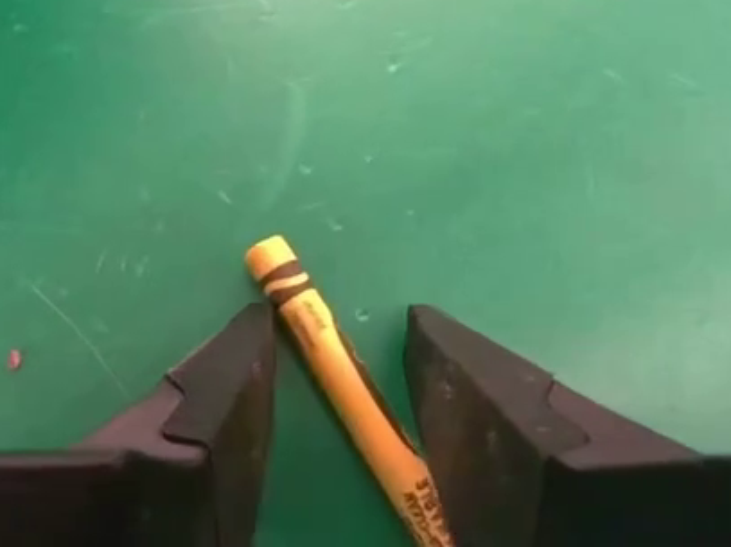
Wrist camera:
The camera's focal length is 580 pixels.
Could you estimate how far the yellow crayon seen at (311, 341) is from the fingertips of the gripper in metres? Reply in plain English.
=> Roughly 0.013 metres.
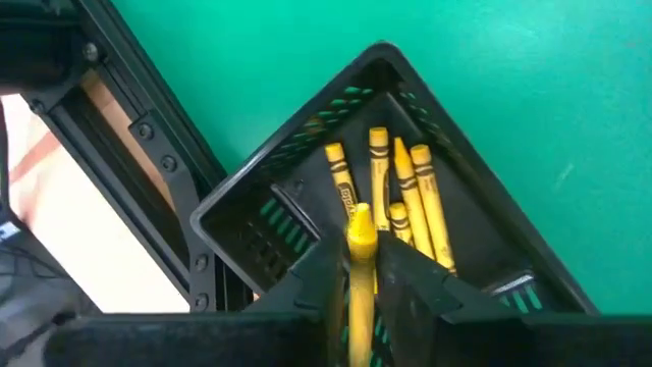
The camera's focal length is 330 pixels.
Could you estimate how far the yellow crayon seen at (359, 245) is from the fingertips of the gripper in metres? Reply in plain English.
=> Roughly 0.020 metres.
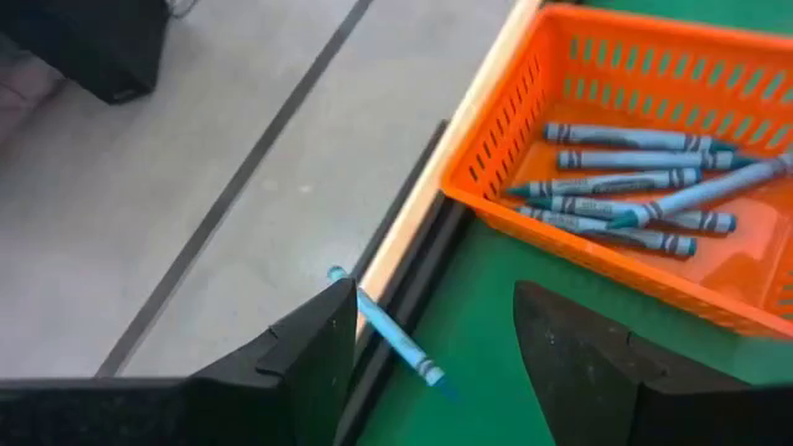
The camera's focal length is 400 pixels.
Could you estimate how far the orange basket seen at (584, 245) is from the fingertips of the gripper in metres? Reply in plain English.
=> Roughly 0.072 metres.
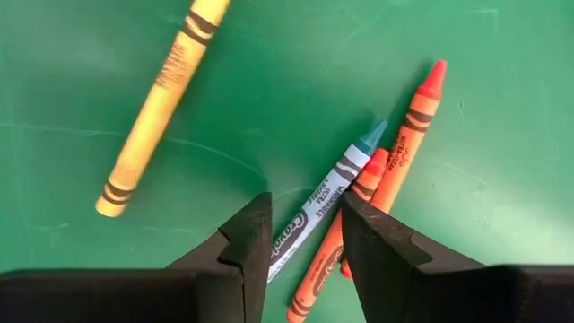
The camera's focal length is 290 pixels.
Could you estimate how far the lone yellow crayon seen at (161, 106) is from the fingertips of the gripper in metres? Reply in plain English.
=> Roughly 0.063 metres.
